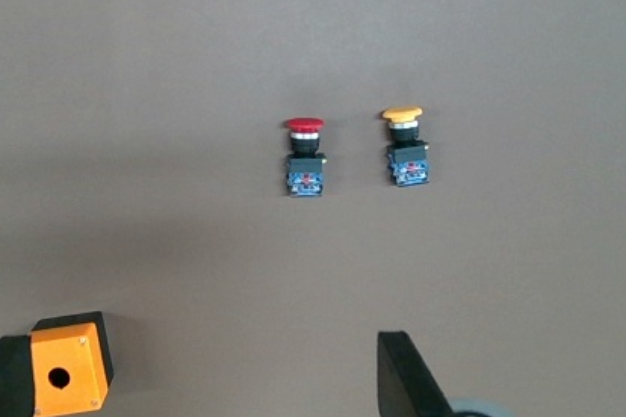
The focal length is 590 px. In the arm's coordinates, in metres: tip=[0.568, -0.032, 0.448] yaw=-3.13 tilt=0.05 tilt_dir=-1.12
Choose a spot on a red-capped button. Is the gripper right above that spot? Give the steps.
Red-capped button: at (298, 124)
Going straight down, the gripper lands at: (238, 155)
Error right in the image: about 0.061 m
Error up in the image: about 0.033 m
Image right, in the arm's axes = (cos(yaw), sin(yaw)) = (cos(-3.13), sin(-3.13)) = (-1.000, -0.012)
Image up, in the arm's axes = (-sin(yaw), cos(yaw)) = (0.012, -1.000)
Move = error right * image right + error up * image up = 0.061 * (-1.000, -0.012) + 0.033 * (0.012, -1.000) = (-0.061, -0.034) m
Target = tip + move = (0.568, -0.032) + (-0.061, -0.034) = (0.507, -0.066) m
Distance to move = sqrt((-0.061)^2 + (-0.034)^2) = 0.070 m
Lined up (within 0.02 m)? 0.070 >= 0.02, so no
